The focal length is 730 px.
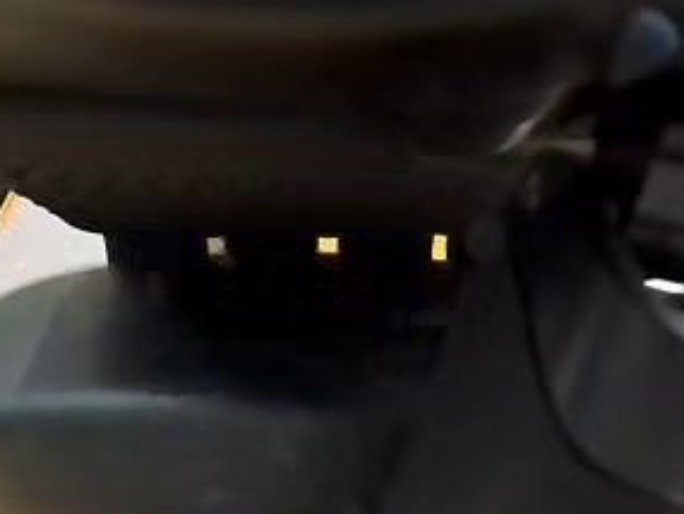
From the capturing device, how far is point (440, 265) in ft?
0.247

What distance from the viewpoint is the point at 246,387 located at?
6.6 cm

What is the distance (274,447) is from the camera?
6.4cm

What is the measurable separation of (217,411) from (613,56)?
0.139ft

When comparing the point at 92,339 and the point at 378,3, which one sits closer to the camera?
the point at 378,3

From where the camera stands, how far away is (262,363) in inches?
2.70

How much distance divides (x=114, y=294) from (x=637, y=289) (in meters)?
0.052

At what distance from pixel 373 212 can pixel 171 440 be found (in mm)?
28

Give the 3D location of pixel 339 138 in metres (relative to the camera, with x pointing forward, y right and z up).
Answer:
(0.056, 0.000, 0.008)

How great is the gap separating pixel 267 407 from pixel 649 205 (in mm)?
35

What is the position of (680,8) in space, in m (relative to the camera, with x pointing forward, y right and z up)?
(0.050, 0.021, 0.015)

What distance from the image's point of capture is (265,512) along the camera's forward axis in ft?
0.216

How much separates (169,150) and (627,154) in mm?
34

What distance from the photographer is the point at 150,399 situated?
0.216 ft

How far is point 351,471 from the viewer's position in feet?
0.211

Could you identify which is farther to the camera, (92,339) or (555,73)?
(92,339)

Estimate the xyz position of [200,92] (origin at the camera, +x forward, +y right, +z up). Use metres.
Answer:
(0.054, -0.010, 0.011)

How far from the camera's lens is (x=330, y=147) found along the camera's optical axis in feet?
0.185

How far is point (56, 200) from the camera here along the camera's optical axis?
6.7 cm
